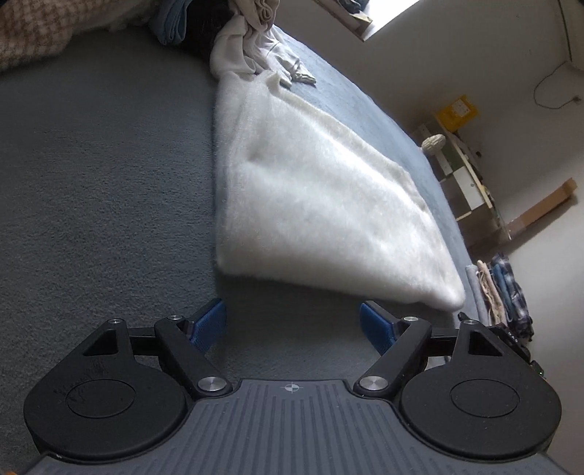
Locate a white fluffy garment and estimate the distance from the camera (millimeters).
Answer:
(314,204), 227 millimeters

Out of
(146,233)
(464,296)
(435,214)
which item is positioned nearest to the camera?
(146,233)

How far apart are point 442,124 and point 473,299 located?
1430 millimetres

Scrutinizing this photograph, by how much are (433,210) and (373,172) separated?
0.407 m

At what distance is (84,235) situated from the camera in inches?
4.88

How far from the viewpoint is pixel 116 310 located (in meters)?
0.121

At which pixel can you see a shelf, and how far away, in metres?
(463, 171), 1.413 metres

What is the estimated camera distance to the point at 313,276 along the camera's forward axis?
0.199 m

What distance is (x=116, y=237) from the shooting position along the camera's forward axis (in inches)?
5.44

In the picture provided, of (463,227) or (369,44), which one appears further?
(463,227)

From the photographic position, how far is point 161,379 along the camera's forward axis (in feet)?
0.199

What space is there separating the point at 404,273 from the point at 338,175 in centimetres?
12.9

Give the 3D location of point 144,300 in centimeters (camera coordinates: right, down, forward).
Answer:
(-8.3, 3.4, 13.5)

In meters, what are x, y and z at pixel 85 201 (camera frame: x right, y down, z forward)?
(-0.127, -0.024, 0.131)

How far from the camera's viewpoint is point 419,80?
1427 mm

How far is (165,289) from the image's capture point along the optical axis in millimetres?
147

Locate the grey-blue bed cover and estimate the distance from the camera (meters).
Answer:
[102, 175], 0.146 meters

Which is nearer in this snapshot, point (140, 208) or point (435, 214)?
point (140, 208)

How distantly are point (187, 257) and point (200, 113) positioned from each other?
0.154 metres

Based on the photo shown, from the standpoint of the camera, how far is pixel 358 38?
3.988 ft
